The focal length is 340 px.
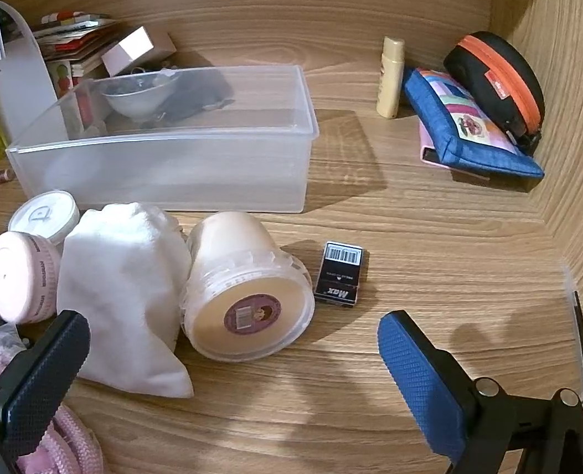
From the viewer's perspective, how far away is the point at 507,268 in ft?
0.763

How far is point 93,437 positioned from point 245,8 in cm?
44.9

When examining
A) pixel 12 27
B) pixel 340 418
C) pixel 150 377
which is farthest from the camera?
pixel 12 27

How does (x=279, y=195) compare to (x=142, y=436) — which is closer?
(x=142, y=436)

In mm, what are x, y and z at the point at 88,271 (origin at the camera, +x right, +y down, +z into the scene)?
(-100, 19, 148)

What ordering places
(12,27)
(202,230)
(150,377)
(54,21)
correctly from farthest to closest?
1. (54,21)
2. (12,27)
3. (202,230)
4. (150,377)

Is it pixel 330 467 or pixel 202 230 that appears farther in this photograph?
pixel 202 230

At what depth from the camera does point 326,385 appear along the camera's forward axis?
0.566 feet

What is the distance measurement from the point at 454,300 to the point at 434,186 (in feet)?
0.422

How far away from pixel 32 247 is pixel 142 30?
289 millimetres

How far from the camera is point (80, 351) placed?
0.280ft

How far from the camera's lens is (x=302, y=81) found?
0.955 feet

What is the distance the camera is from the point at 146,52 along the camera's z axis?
1.070 ft

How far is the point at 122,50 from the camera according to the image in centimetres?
32.2

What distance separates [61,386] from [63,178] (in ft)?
0.730

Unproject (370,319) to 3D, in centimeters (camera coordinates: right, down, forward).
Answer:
(5.0, 5.0, 20.4)

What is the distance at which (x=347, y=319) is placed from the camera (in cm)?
20.3

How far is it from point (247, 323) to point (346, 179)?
0.188m

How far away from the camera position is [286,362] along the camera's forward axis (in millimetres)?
182

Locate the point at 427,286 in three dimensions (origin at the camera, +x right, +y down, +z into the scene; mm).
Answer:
(95, 34, 222)

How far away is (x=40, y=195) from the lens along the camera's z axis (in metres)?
0.233

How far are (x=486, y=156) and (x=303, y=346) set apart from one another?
227mm

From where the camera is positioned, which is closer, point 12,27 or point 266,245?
point 266,245
